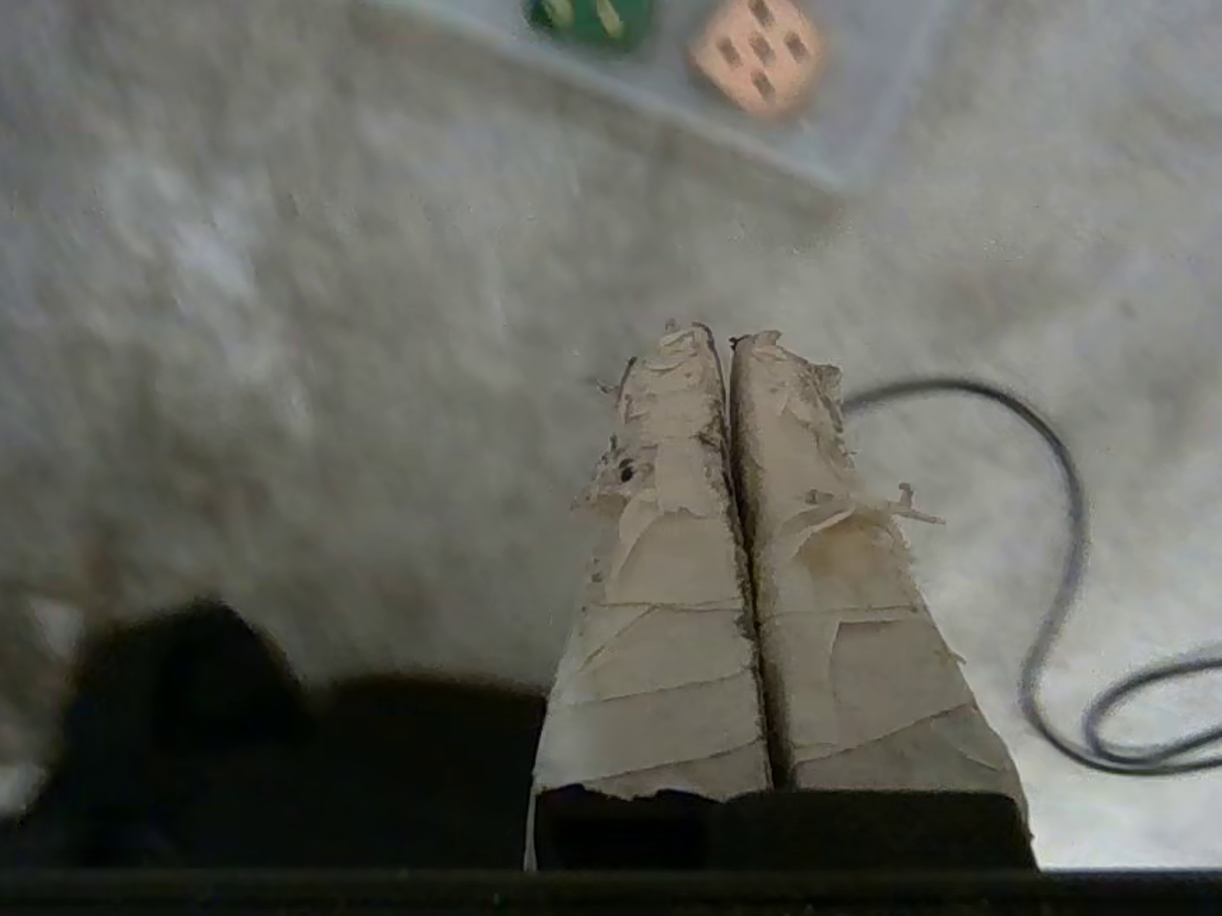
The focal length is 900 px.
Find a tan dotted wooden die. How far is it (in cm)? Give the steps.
Location: (757, 51)
Endpoints: (723, 94), (801, 10)
Size in the image = sqrt((801 - 723)^2 + (94 - 10)^2) = 115 px
Physical size: about 4.8 cm
Depth = focal length * physical size / size in the image = 900 * 4.8 / 115 = 37.6 cm
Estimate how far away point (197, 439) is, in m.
0.519
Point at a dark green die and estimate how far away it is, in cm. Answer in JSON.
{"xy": [589, 4], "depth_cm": 38.5}
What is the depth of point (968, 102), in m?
0.464
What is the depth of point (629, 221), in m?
0.480
